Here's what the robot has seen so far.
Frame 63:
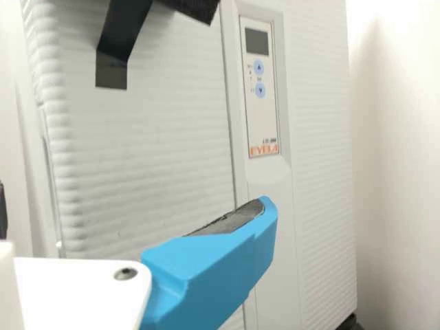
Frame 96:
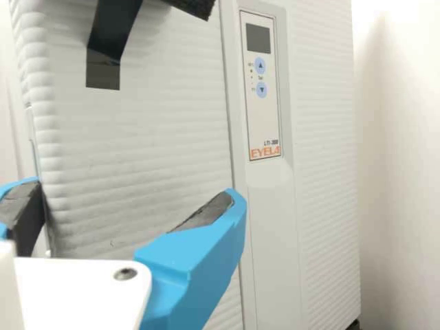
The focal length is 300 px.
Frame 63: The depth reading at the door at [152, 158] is 16.8 cm.
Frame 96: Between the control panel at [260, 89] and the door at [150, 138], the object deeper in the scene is the control panel.
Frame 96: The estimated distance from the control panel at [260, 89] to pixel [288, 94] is 2.7 cm.
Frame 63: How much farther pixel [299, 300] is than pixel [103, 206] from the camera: 9.2 cm.
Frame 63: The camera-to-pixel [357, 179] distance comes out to 33.1 cm.
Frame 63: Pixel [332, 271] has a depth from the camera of 27.3 cm.
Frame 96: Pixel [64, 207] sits 13.8 cm from the camera.
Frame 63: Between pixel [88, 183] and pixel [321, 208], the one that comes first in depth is pixel [88, 183].
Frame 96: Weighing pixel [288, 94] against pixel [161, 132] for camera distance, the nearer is pixel [161, 132].
